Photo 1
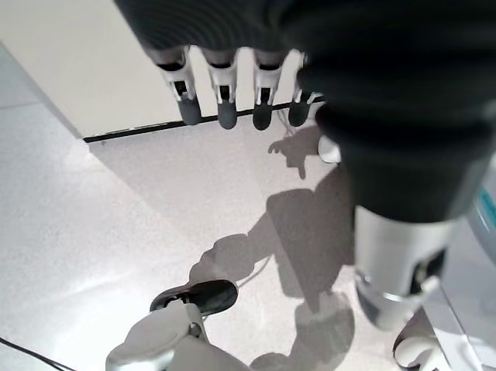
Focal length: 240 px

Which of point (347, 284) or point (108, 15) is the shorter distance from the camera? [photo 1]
point (108, 15)

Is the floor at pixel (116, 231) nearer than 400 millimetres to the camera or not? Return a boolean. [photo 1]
false

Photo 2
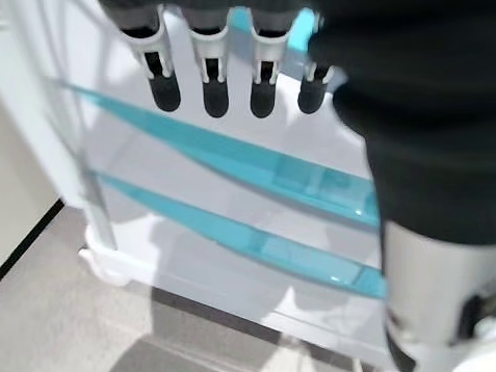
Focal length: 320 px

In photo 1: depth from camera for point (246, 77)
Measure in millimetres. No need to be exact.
601

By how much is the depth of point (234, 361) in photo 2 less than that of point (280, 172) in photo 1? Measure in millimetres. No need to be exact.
124

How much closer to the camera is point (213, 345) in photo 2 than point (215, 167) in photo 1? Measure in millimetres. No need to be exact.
88

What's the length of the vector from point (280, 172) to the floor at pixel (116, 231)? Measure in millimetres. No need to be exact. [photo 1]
465

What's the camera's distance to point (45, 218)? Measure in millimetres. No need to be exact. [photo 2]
666

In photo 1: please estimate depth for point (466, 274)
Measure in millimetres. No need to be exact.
417

